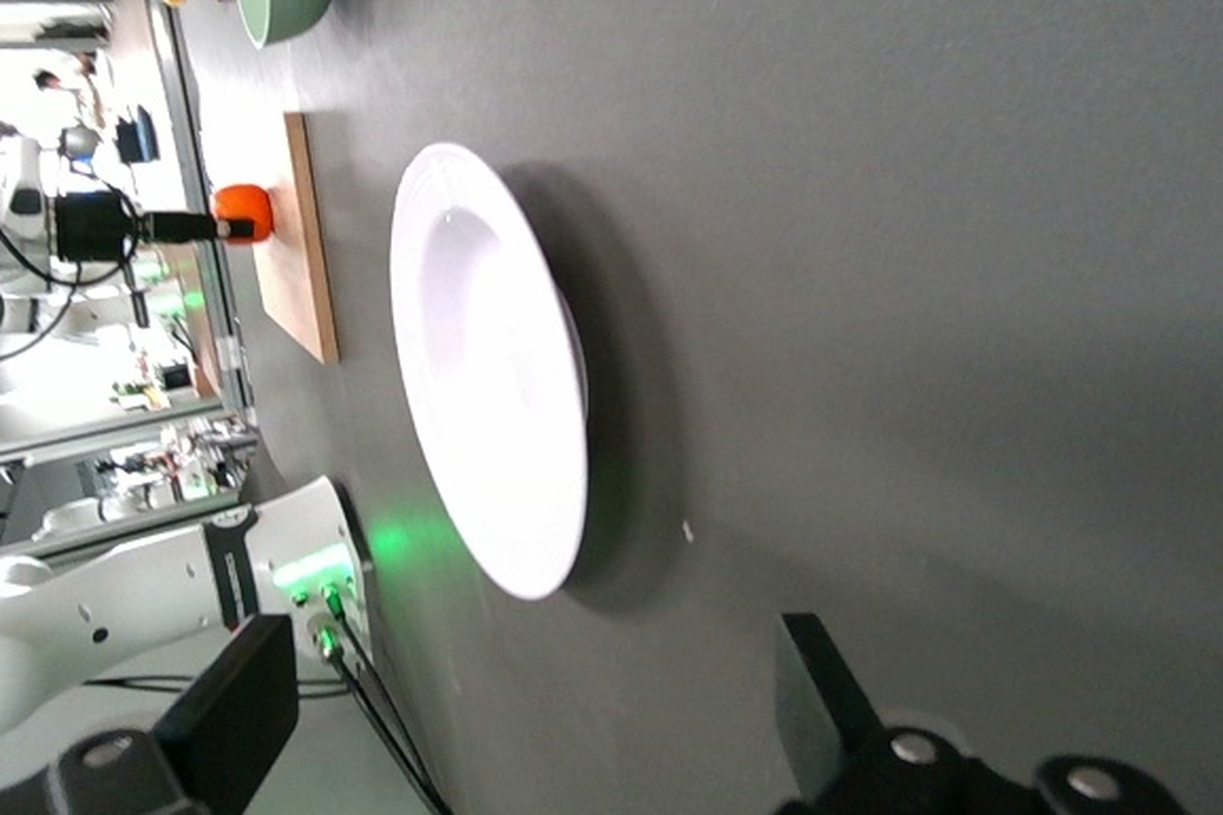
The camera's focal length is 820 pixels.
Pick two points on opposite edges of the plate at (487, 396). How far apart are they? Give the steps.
Physical span ≈ 20.7 cm
Edge pixels: (447, 144), (538, 600)
Span in the image = √((538 - 447)² + (600 - 144)²) = 465 px
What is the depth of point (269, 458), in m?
1.352
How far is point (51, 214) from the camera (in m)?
0.696
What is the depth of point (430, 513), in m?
0.618
